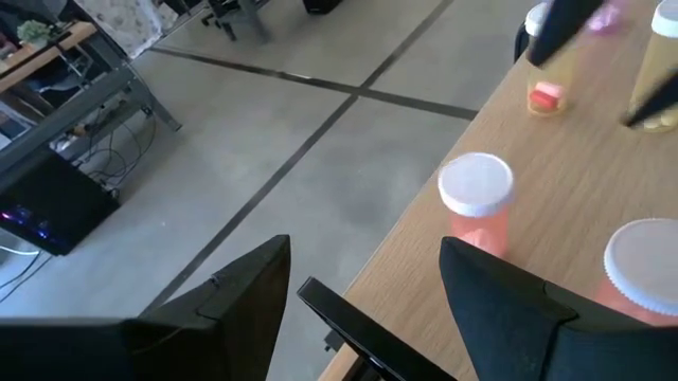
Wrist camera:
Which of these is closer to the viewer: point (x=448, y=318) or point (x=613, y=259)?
point (x=613, y=259)
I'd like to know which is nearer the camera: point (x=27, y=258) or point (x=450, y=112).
point (x=450, y=112)
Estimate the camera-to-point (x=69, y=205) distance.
roughly 2.12 meters
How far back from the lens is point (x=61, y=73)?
roughly 2.38 meters
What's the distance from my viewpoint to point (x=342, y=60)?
roughly 2.41 meters
